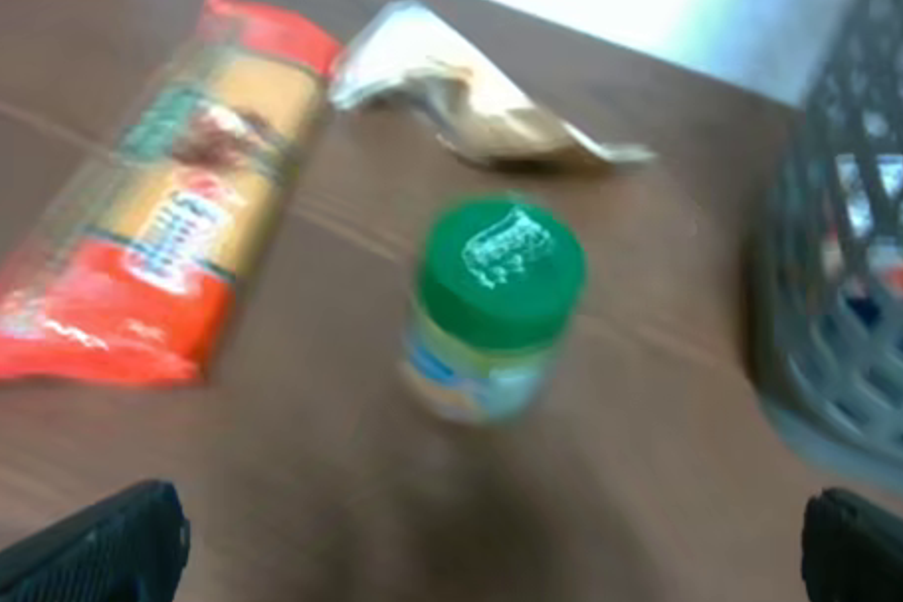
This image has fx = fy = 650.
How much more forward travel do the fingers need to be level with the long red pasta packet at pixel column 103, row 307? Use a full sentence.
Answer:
The forward distance from the fingertips along the gripper's pointing direction to the long red pasta packet is 6.2 inches.
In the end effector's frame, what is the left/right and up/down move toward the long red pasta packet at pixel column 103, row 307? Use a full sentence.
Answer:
The gripper should go 6.2 inches to the left and 1.9 inches down.
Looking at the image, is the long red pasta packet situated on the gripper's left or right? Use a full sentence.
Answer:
In this image, the long red pasta packet sits on the gripper's left.
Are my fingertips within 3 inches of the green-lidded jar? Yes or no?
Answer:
No
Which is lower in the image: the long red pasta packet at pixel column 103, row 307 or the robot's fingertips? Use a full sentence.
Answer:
In the image, the robot's fingertips appear lower than the long red pasta packet at pixel column 103, row 307.
